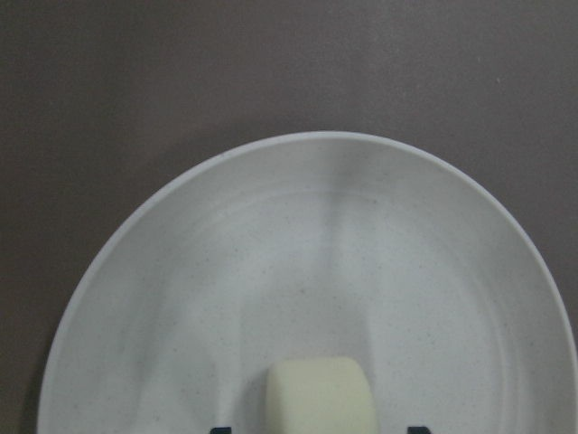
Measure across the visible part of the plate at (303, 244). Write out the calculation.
Physical size ≈ 18.2 cm
Opposite edges: (80, 283), (554, 283)
Size in pixels = 554 - 80 = 474 px
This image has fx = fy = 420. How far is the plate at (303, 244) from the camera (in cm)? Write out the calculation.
Depth = focal length · physical size / size in pixels = 420 · 18.2 / 474 = 16.1 cm
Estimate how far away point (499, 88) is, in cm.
21.0
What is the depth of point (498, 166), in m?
0.204
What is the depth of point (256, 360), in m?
0.167
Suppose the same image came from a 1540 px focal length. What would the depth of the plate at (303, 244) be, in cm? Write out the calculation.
Depth = focal length · physical size / size in pixels = 1540 · 18.2 / 474 = 59.1 cm
